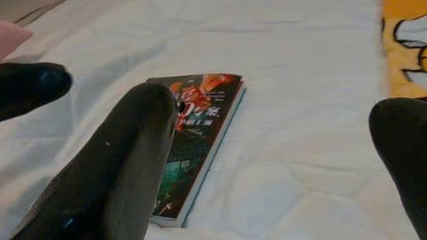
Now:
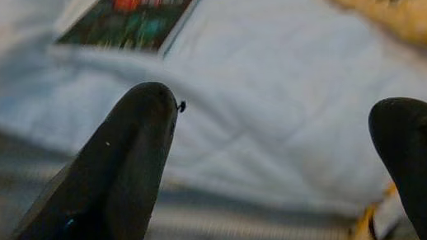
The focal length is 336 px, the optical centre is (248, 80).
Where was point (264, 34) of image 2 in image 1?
[321, 185]
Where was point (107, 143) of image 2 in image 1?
on the gripper
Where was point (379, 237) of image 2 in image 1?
out of view
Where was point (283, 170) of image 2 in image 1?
out of view
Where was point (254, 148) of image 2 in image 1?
out of view
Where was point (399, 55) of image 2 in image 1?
out of view
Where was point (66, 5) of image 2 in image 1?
[72, 132]
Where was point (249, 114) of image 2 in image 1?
out of view
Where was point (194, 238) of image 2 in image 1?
out of view
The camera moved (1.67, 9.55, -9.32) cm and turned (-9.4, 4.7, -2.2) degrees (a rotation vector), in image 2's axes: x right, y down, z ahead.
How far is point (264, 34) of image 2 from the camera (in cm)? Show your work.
Match in image 1: (321, 185)
Lens distortion: small
Without the rotation = (321, 185) rotated by (9.4, -4.7, 2.2) degrees = (288, 128)
Disparity in y = 128 − 34 = 94 px
Pixels from centre = 128 − 80 = 48 px
Depth = (focal length × move down − pixels from centre × move ahead) ÷ disparity = (336 × 9.55 − 48 × (-9.32)) ÷ 94 = (3208.8 − (-447.36)) ÷ 94 = 3656.16 ÷ 94 = 38.9 cm
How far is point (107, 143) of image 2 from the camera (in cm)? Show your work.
Match in image 1: it moves with the camera, so can't triangulate
Estimated depth ≈ 6.7 cm
